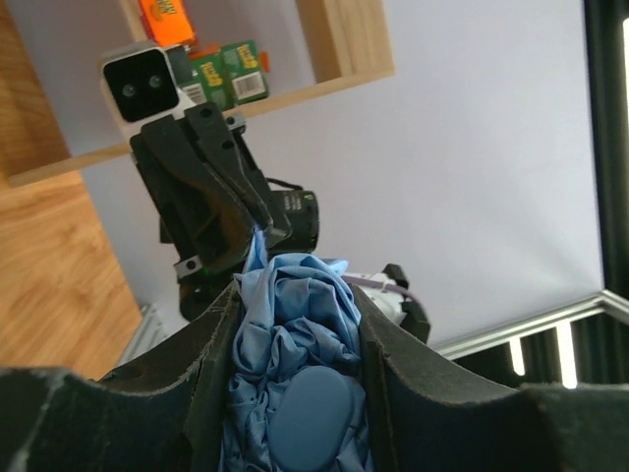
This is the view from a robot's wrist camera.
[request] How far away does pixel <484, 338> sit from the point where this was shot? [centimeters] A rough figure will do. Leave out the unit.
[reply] 91
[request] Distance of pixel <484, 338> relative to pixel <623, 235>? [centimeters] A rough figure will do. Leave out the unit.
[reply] 188
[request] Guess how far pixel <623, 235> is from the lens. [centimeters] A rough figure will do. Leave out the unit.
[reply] 228
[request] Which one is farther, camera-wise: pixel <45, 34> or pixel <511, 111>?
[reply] pixel <511, 111>
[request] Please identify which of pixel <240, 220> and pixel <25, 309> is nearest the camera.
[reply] pixel <240, 220>
